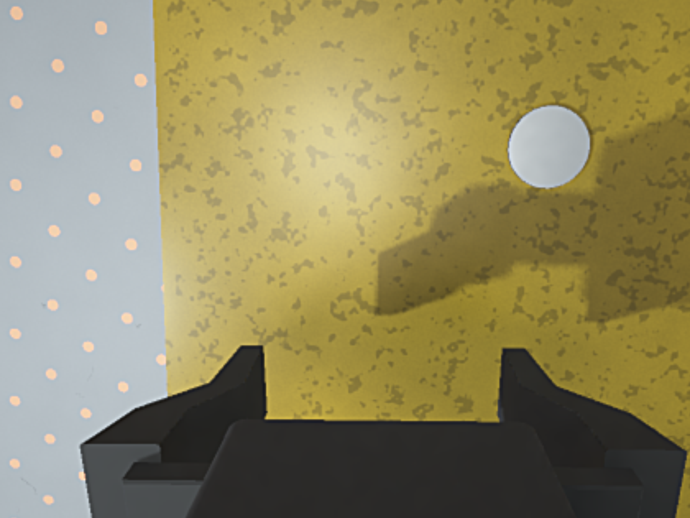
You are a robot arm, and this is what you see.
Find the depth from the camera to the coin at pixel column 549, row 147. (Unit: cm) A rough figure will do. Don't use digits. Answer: Seventeen centimetres
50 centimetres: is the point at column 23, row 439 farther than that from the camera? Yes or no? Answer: No
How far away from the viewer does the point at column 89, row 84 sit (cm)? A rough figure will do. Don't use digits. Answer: Nineteen centimetres
